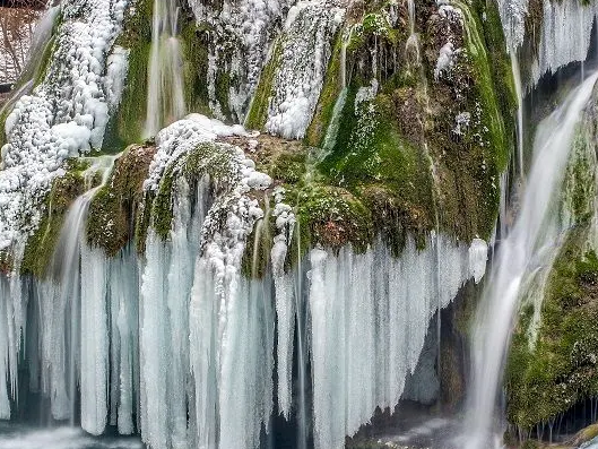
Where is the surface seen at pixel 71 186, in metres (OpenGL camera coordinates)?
(-2.03, 0.35, -7.11)

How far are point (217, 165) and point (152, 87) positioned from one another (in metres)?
2.35

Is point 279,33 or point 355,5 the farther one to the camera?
point 279,33

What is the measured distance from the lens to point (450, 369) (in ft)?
20.9

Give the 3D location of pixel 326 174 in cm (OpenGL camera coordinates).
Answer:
(21, 38, -609)

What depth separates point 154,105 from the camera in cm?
803

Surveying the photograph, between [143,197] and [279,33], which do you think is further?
[279,33]

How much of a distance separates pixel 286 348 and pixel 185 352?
3.20 feet

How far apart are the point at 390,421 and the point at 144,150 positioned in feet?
10.1

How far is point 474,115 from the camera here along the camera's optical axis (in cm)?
641

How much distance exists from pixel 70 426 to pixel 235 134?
2996 millimetres

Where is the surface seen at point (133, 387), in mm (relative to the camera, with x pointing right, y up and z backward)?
(-1433, -1412, -6964)

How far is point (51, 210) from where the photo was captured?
706cm

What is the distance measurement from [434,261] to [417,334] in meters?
0.56

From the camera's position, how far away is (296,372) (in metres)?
6.69

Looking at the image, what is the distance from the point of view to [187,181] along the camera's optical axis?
6.16 meters

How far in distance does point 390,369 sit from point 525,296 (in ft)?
3.85

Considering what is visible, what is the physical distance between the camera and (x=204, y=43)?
8.24 meters

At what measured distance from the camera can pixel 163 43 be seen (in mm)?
8149

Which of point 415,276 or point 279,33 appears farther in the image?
point 279,33

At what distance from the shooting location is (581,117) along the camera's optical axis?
657 cm
